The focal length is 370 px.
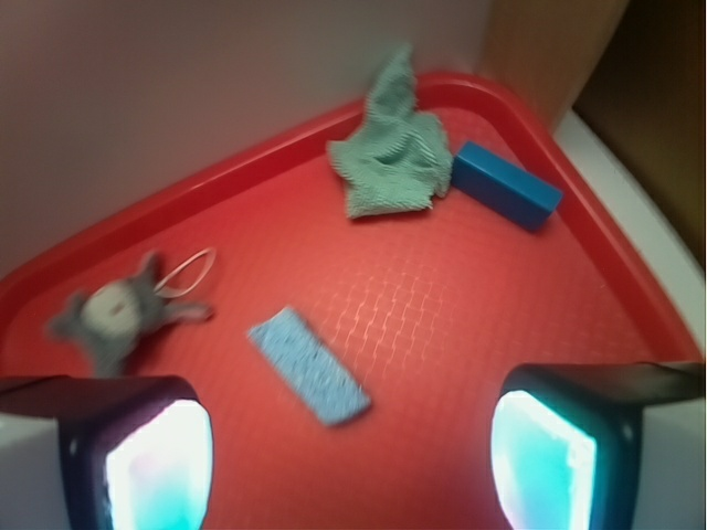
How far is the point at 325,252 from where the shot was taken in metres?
0.228

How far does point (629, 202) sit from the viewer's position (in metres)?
0.214

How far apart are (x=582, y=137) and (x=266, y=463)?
0.926 feet

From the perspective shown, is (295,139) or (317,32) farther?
(295,139)

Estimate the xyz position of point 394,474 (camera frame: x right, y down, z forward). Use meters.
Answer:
(0.030, 0.105, 0.184)

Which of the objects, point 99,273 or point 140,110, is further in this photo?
point 99,273

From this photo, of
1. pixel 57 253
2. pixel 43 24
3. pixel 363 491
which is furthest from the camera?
pixel 57 253

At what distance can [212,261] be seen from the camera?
23.6 cm

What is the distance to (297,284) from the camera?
223 millimetres

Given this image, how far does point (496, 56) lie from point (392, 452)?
0.249 metres

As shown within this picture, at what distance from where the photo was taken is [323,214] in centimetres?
23.6

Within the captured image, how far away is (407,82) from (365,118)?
0.034 m

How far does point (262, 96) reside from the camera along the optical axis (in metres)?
0.211

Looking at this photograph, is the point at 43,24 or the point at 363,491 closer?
the point at 43,24

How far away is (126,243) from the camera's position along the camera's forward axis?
24.4cm

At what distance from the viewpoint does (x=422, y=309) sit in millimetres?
208

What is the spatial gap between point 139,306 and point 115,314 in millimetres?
13

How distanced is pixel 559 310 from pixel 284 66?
205 millimetres

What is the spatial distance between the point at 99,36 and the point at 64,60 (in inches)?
0.80

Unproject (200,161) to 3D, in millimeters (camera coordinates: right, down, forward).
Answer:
(-87, -70, 232)

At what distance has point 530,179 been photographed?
0.198 metres

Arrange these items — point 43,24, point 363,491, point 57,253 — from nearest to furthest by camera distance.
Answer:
point 43,24 → point 363,491 → point 57,253

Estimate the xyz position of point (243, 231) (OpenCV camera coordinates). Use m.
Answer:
(-0.061, -0.026, 0.240)
